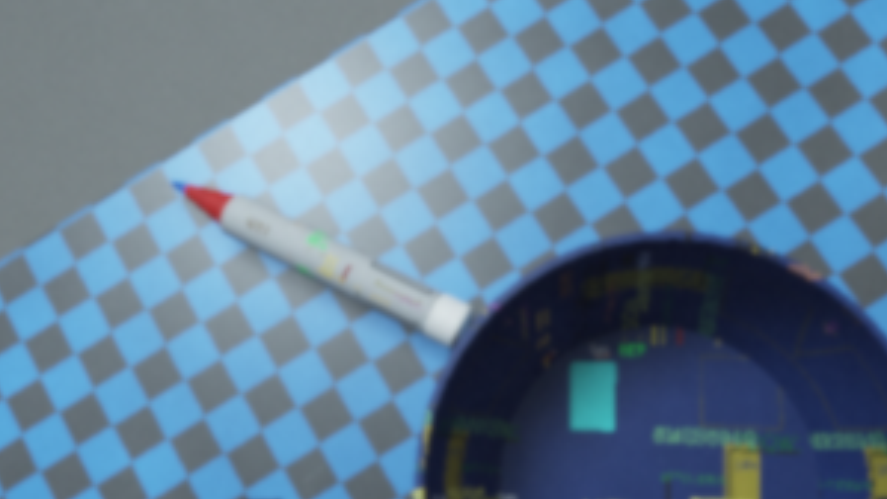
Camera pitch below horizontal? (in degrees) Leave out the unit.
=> 76
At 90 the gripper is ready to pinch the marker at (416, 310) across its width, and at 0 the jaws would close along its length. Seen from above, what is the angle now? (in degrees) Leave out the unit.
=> 28
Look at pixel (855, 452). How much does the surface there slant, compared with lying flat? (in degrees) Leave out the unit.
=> 63
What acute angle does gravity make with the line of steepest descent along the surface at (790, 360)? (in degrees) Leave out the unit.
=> 31
